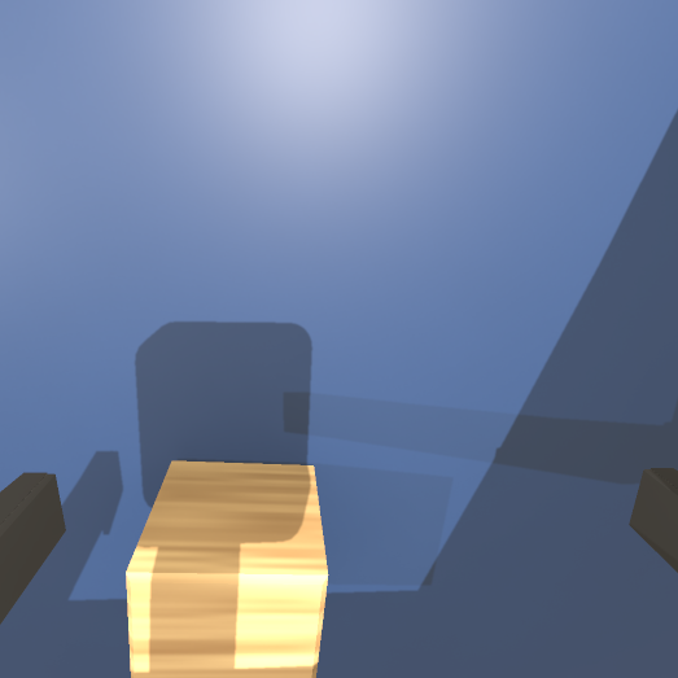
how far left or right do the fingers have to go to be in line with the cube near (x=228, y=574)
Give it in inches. It comes to 1.0 inches to the left.
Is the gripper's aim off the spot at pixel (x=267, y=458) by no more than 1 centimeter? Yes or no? No
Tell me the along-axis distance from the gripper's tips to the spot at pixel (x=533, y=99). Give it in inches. About 1.9 inches.
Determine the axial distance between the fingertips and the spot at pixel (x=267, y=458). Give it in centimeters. Still 4.6 centimeters.
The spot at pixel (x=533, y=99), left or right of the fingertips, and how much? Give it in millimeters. I'd say 48 millimeters to the right.
